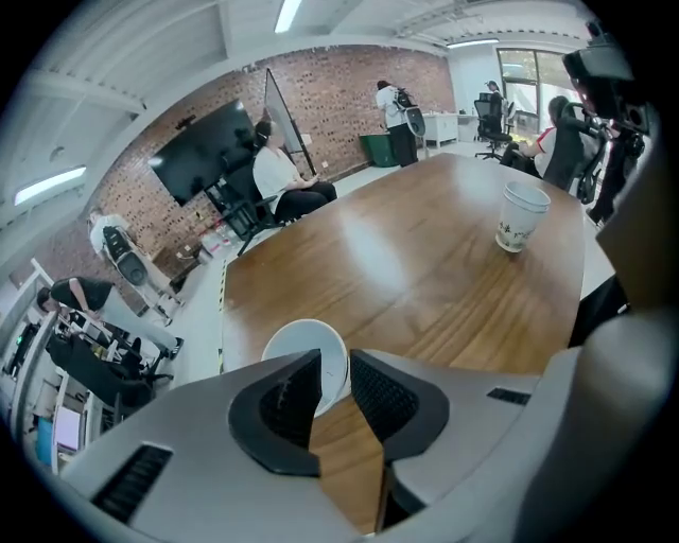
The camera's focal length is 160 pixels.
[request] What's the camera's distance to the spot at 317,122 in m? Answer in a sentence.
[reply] The spot at 317,122 appears at a camera distance of 2.1 m.
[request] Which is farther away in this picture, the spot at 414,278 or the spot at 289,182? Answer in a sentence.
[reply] Comparing the spot at 414,278 with the spot at 289,182, the object at greater depth is the spot at 289,182.
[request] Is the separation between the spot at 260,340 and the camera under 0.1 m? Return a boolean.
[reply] false
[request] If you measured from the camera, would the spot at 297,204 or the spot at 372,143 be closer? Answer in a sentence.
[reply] Comparing how far the spot at 297,204 and the spot at 372,143 are from the camera, the nearer is the spot at 297,204.
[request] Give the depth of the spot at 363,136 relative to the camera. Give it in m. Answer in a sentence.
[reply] Measured from the camera, the spot at 363,136 is 2.3 m away.
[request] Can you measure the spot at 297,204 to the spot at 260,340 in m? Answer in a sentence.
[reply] Going straight from the spot at 297,204 to the spot at 260,340 covers 1.2 m.
